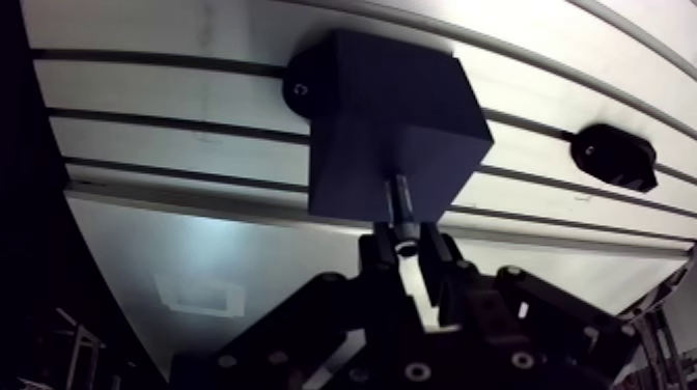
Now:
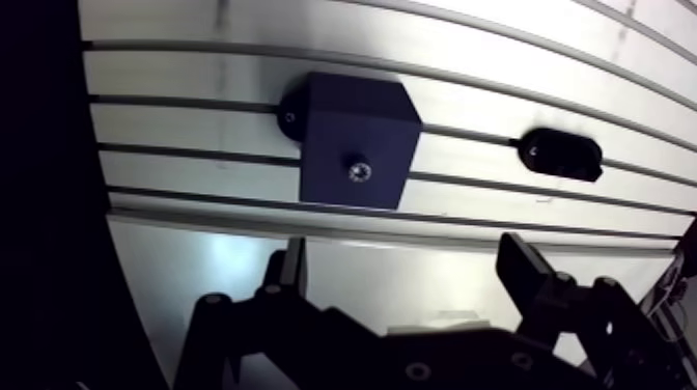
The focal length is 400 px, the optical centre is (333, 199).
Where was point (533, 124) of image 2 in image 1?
[594, 119]
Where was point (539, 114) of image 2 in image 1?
[604, 108]
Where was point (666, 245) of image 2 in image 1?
[682, 246]
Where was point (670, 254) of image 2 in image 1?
[684, 256]
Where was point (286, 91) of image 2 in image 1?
[298, 50]
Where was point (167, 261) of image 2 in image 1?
[139, 241]
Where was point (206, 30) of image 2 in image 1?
out of view
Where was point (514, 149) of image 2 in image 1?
[567, 144]
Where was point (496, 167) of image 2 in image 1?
[541, 160]
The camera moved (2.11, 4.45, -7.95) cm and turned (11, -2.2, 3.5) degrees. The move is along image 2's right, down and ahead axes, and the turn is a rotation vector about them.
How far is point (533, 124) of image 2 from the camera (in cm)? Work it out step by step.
Same point in image 1: (594, 119)
Lens distortion: too large to triangulate
Depth by eye ≈ 33.2 cm
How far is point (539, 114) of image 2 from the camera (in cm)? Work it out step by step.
Same point in image 1: (604, 108)
Lens distortion: too large to triangulate
Depth by eye ≈ 32.5 cm
